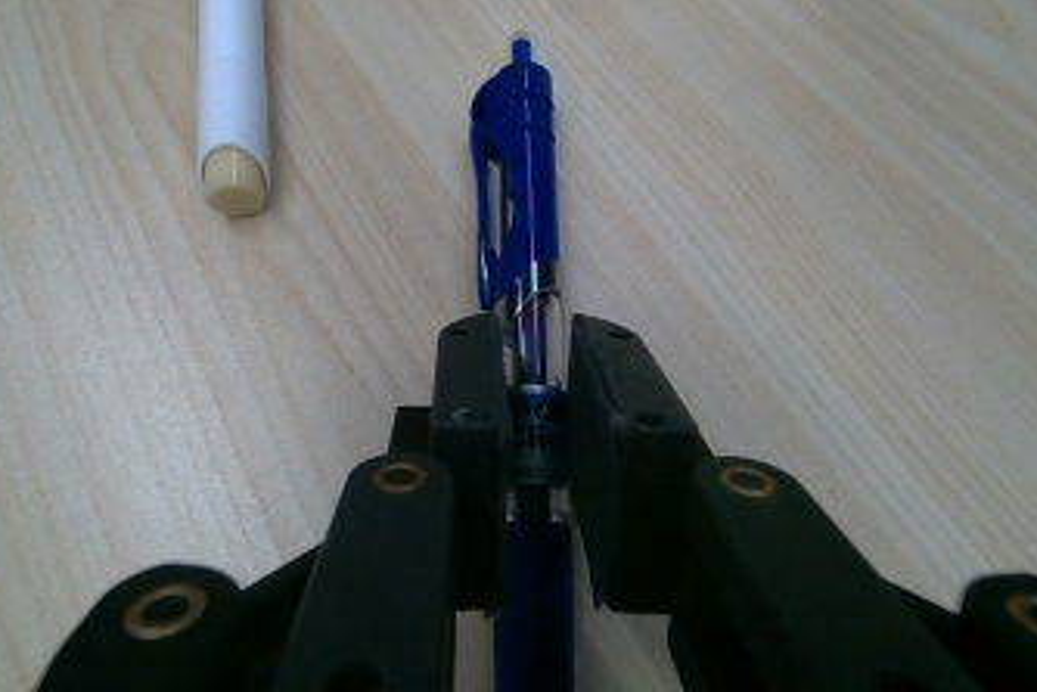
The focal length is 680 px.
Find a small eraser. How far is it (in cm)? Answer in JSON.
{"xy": [231, 172], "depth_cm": 12.0}
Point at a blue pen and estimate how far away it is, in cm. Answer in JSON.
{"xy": [513, 97], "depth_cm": 10.7}
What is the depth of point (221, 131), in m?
0.121
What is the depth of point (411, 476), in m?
0.069
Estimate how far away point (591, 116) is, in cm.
14.0
